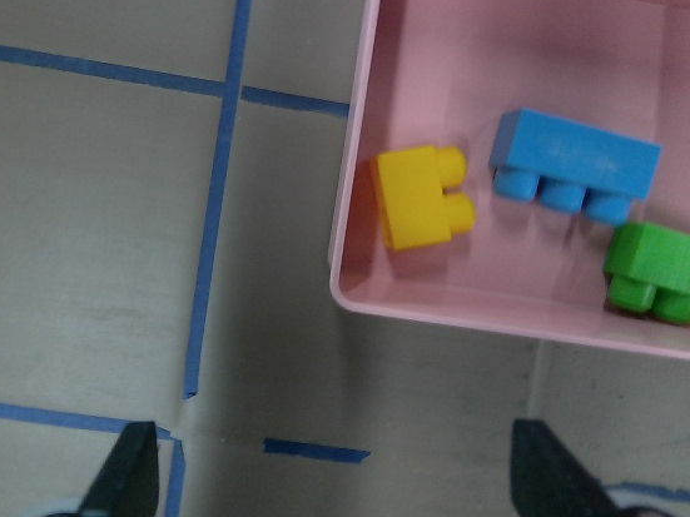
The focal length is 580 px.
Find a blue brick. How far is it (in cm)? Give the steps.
Location: (585, 167)
Opposite edges: (494, 147), (650, 188)
Apparent size = sqrt((650 - 494)**2 + (188 - 147)**2) = 161 px
Actual size ~ 10.0 cm
Depth = focal length * actual size / apparent size = 580 * 10.0 / 161 = 36.0 cm
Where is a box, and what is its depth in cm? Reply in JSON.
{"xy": [496, 15], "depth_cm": 39.8}
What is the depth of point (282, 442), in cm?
40.2
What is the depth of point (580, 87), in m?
0.403
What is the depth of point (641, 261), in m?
0.374
